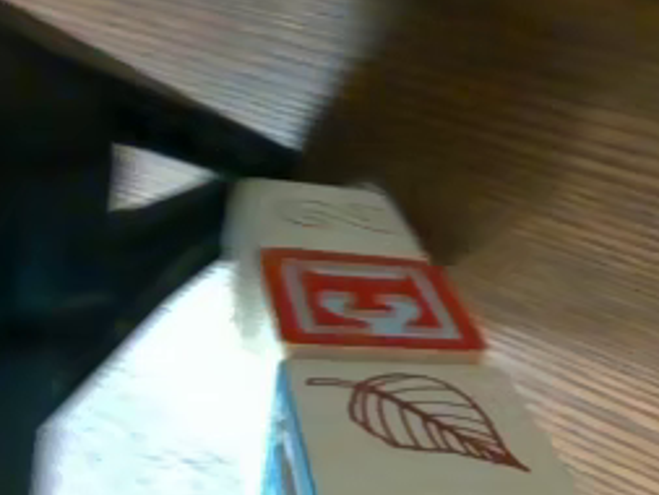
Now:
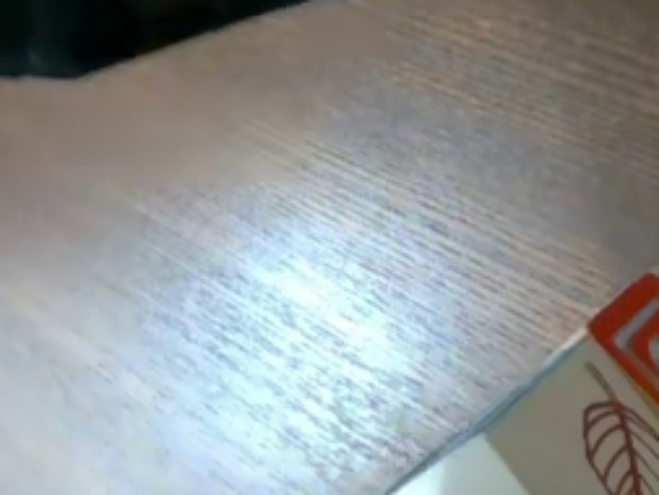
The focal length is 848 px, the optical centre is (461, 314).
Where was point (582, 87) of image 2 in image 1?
[265, 78]
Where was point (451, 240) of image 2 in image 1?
hidden
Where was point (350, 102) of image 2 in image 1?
hidden
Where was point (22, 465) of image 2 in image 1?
out of view
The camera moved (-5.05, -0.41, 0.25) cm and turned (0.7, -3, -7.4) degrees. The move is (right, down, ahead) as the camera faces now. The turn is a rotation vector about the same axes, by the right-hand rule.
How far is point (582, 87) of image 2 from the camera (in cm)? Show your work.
Same point in image 1: (265, 78)
Lens distortion: small
With the camera's turn undone = (265, 78) rotated by (-0.7, 3, 7.4) degrees = (343, 71)
Disparity in x = 343 − 582 = -239 px
Pixels from centre = 343 − 461 = -118 px
Depth = (focal length × move right − pixels from centre × move ahead) / disparity = (848 × (-5.05) − (-118) × 0.25) / (-239) = (-4282.4 − (-29.5)) / (-239) = -4252.9 / (-239) = 17.8 cm
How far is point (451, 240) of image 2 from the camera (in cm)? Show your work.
Same point in image 1: hidden, so can't triangulate
Depth by eye ≈ 20.5 cm
